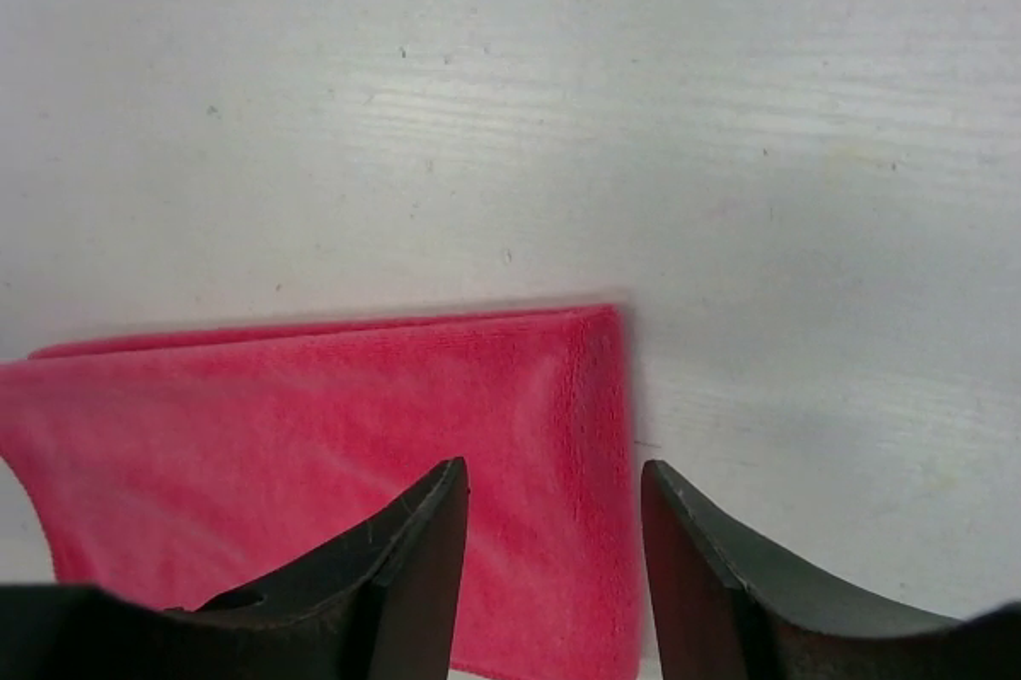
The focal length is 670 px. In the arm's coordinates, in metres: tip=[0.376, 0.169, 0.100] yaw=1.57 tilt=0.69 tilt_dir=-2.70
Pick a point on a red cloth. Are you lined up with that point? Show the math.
Red cloth: pixel (183, 462)
Where the gripper would land if it went straight down: (642, 385)
Gap right in the image ~ -0.203 m
Gap up in the image ~ -0.049 m
Image right, in the arm's axes = (cos(yaw), sin(yaw)) = (cos(1.57), sin(1.57)) = (0.001, 1.000)
Image up, in the arm's axes = (-sin(yaw), cos(yaw)) = (-1.000, 0.001)
Move = gap right * image right + gap up * image up = -0.203 * (0.001, 1.000) + (-0.049) * (-1.000, 0.001) = (0.049, -0.203) m
Target = tip + move = (0.376, 0.169) + (0.049, -0.203) = (0.425, -0.034) m
Length of the move = sqrt(0.049**2 + (-0.203)**2) = 0.209 m
Lined up (within 0.02 m)? 0.209 >= 0.02, so no
